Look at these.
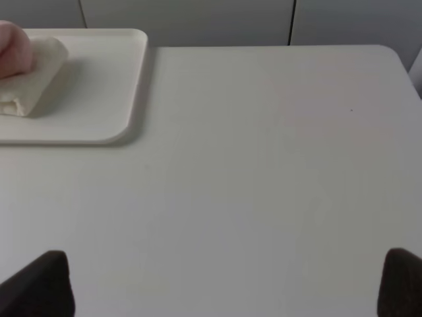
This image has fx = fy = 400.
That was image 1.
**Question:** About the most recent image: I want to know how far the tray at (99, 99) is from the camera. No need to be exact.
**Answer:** 55 cm

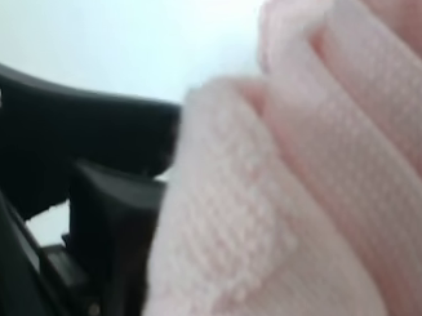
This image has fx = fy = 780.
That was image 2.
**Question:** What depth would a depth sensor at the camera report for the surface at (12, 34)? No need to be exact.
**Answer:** 40 cm

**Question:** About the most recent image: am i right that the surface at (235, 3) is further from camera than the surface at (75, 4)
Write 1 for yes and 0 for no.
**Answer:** 0

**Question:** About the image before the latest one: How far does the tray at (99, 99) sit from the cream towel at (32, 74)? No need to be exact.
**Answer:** 10 cm

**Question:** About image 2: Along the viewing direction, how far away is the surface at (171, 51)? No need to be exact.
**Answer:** 26 cm

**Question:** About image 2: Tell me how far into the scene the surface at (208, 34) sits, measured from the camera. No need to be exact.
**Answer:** 24 cm

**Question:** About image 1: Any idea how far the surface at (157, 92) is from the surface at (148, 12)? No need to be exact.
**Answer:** 20 cm

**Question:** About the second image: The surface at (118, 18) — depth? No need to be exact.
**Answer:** 29 cm

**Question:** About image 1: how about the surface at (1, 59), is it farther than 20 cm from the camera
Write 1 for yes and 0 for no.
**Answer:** 1

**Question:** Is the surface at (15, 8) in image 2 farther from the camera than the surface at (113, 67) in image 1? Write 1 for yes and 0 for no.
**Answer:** 0

